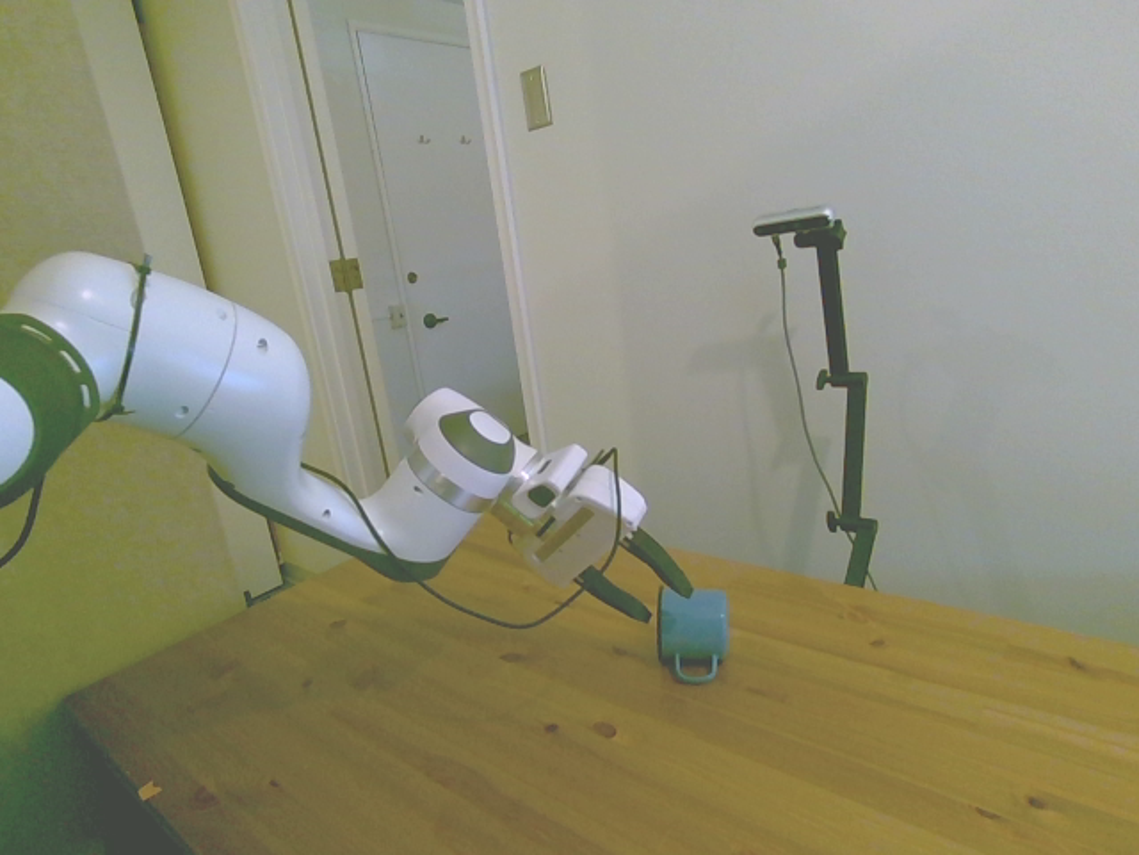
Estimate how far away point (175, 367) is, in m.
0.454
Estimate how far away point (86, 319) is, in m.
0.422
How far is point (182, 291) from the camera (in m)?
0.471
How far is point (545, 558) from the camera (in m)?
0.814
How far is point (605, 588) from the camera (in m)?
0.810
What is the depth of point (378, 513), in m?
0.670
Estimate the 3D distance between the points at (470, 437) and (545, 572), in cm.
25.1
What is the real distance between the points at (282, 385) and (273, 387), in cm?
0.7
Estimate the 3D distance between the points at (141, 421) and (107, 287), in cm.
8.9
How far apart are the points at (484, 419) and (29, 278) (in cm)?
37.3
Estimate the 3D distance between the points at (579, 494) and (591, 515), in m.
0.036
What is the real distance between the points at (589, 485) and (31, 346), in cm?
46.4
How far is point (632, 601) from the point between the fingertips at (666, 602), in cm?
4.7
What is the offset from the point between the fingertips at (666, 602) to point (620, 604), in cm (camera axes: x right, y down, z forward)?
-5.0, 0.8, 2.4
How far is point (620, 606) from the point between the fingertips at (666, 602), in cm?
5.8
